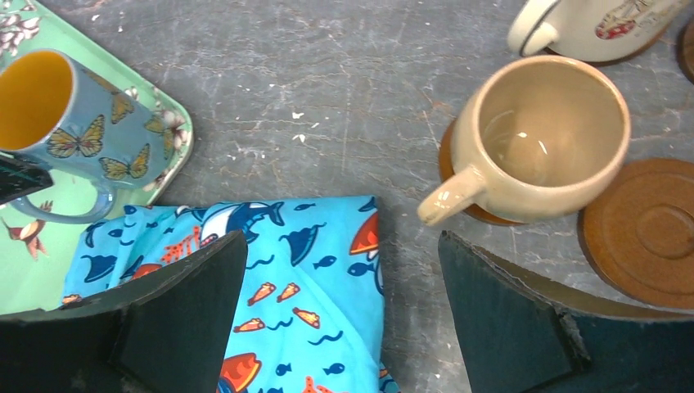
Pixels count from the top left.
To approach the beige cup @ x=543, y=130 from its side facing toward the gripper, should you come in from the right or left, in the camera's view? left
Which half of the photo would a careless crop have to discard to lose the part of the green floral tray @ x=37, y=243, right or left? left
